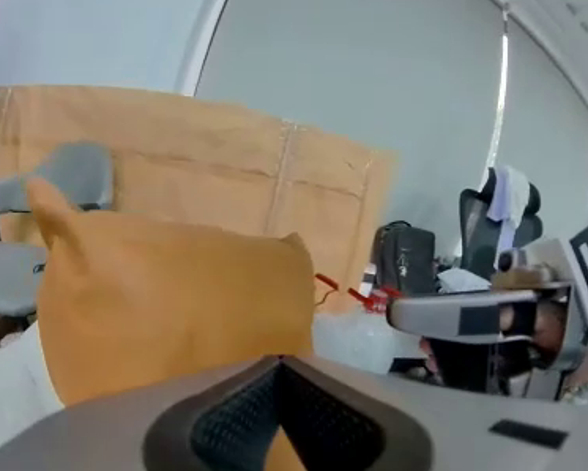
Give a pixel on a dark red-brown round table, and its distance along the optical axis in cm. I can't answer that: there isn't a dark red-brown round table in the photo.
which one is more distant the spot at pixel x=483, y=137 or the cardboard sheet at x=196, y=167
Use a full sentence. Of the spot at pixel x=483, y=137 and the cardboard sheet at x=196, y=167, the camera is farther from the spot at pixel x=483, y=137.
what's the real distance the spot at pixel x=286, y=40 to the desk chair at x=481, y=244
In cm, please. Use a full sentence. The estimated distance from the desk chair at x=481, y=244 to the spot at pixel x=286, y=40 is 128.9 centimetres.
